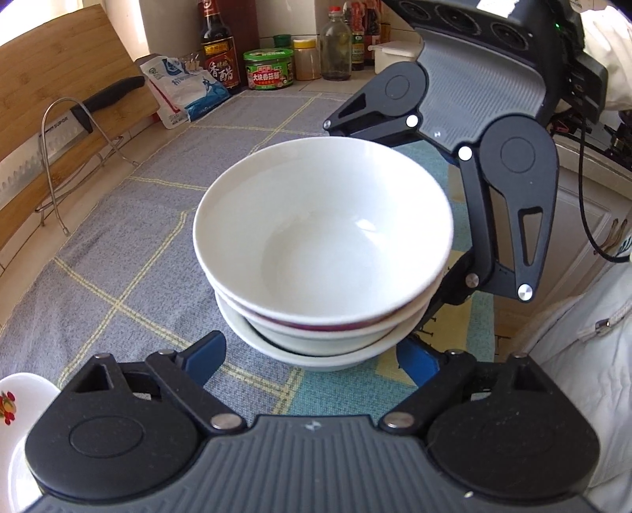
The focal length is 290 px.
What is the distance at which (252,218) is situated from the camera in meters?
0.146

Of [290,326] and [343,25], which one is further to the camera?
[343,25]

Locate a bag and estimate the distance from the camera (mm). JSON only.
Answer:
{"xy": [186, 91], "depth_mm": 419}

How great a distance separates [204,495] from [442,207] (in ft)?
0.392

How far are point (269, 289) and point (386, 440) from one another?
0.098 meters

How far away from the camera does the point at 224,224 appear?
132 mm

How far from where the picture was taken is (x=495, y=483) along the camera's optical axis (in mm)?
34

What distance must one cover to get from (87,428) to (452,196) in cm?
31.1

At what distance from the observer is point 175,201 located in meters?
0.281

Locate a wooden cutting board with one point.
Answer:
(59, 71)

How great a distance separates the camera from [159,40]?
0.397 m

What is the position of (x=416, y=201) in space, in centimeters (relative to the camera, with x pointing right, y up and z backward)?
(4.7, 2.9, -12.8)

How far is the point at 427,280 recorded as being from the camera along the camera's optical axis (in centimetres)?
9.4

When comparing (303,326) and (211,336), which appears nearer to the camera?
(303,326)

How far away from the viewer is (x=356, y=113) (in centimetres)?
17.7

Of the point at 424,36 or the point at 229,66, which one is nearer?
the point at 424,36

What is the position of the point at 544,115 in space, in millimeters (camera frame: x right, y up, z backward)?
(108, 69, -91)

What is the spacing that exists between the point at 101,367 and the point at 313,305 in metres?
0.095

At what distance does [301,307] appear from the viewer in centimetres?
13.5
